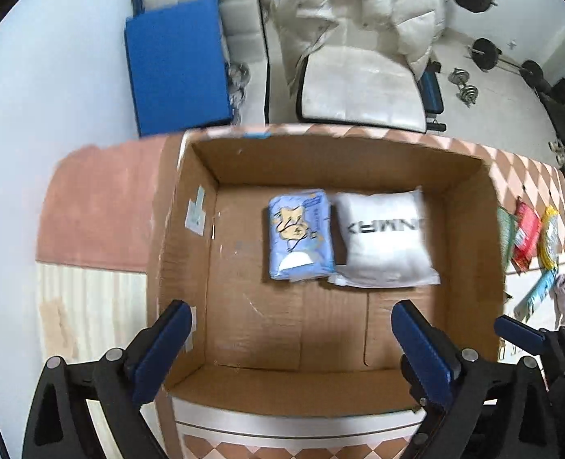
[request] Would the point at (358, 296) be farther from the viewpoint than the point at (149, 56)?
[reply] No
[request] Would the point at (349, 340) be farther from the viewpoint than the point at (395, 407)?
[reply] Yes
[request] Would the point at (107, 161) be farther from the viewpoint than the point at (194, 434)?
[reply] Yes
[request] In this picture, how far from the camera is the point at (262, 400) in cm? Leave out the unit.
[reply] 19.5
